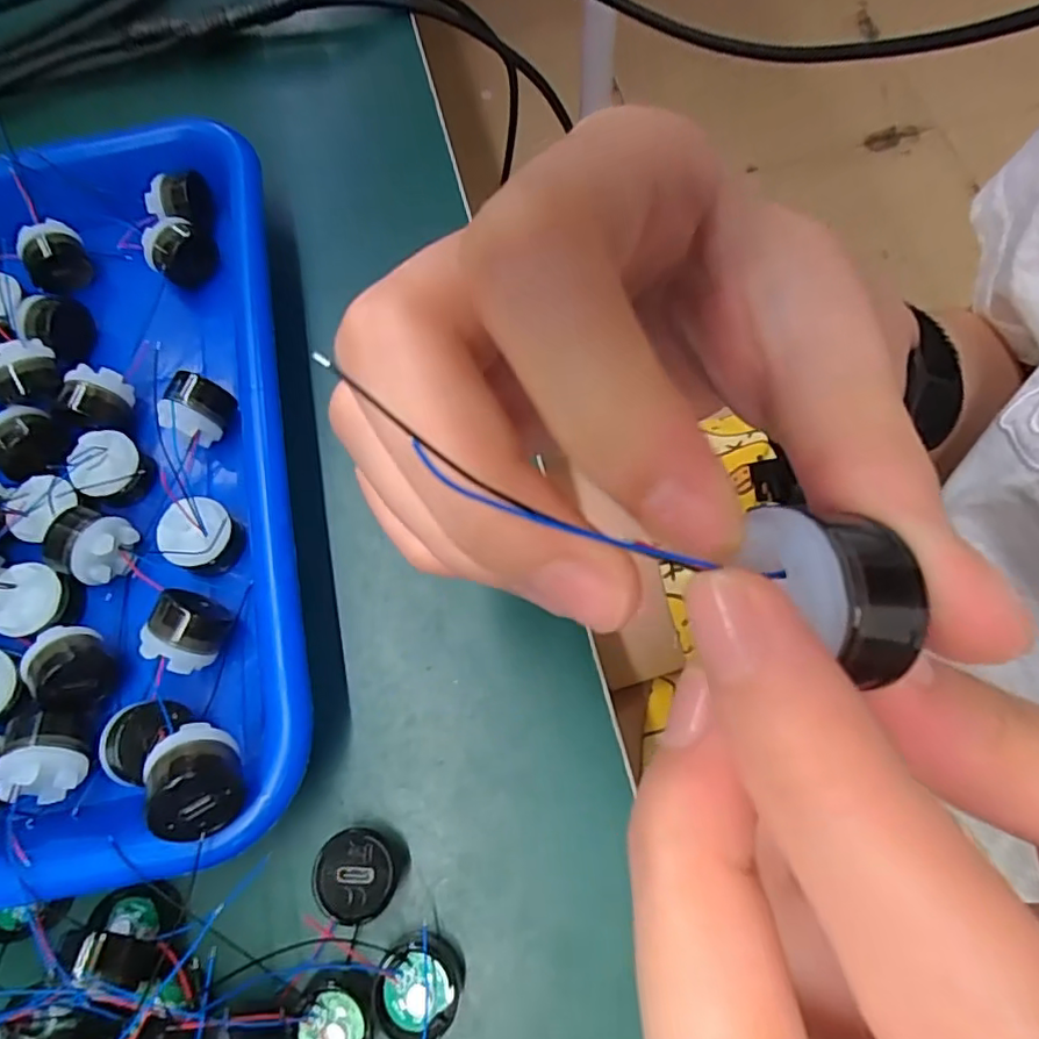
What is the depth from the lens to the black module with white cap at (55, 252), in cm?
24.5
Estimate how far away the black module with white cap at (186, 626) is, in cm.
19.2
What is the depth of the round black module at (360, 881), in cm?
17.3
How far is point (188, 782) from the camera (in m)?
0.146
